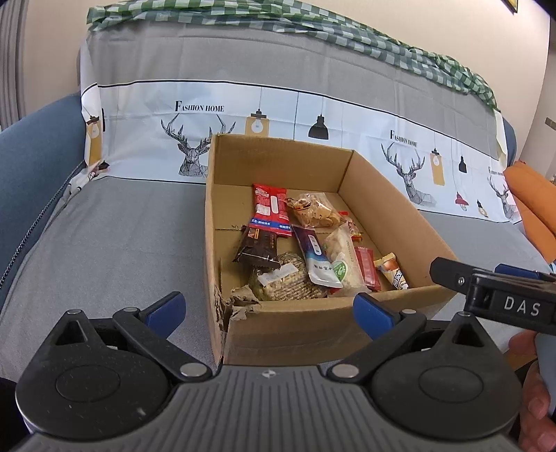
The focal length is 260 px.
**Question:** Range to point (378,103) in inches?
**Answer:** 25.9 in.

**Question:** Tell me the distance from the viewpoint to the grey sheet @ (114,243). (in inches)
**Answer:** 13.7 in.

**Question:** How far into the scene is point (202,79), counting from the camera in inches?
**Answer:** 21.8 in.

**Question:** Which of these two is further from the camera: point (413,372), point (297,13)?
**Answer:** Point (297,13).

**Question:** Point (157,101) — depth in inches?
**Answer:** 21.5 in.

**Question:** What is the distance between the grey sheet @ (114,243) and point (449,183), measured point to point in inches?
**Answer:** 38.1 in.

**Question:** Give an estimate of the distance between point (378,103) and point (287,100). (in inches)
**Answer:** 11.2 in.

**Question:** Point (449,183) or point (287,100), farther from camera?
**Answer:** Point (449,183).

